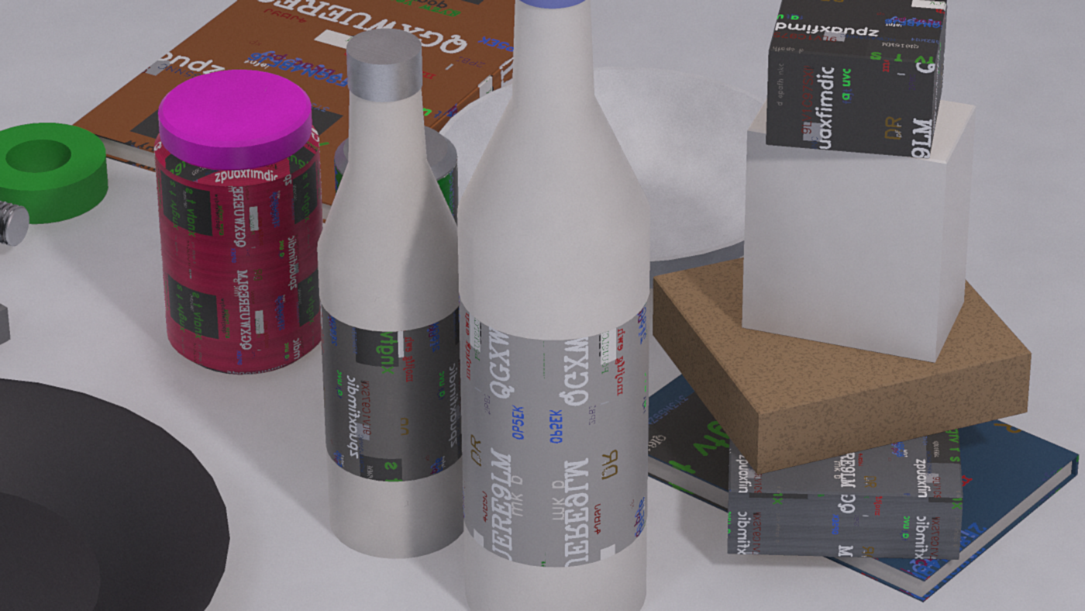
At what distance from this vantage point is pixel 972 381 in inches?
64.64

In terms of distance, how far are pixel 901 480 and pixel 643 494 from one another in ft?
0.367

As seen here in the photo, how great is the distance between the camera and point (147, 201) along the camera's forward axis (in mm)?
1901

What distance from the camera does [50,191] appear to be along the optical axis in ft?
6.153

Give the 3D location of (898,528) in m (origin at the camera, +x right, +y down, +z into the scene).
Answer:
(0.148, 0.093, 1.622)

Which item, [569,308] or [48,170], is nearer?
[569,308]

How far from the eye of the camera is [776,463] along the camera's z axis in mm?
1625

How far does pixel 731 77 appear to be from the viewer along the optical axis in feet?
6.566

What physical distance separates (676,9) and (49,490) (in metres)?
0.528

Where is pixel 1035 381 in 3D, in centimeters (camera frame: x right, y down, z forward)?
(22.3, 3.5, 176.4)

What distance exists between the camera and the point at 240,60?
1994 millimetres

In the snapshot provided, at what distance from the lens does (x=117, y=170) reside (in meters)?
1.926

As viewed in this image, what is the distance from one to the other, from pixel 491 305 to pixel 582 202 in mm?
58

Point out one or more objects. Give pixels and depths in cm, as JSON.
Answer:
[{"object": "box", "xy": [856, 75], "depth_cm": 157.1}]

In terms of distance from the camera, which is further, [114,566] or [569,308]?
[114,566]

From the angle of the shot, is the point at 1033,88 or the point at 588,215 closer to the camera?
the point at 588,215

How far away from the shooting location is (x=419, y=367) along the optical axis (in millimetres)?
1604

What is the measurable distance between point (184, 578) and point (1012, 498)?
354 mm
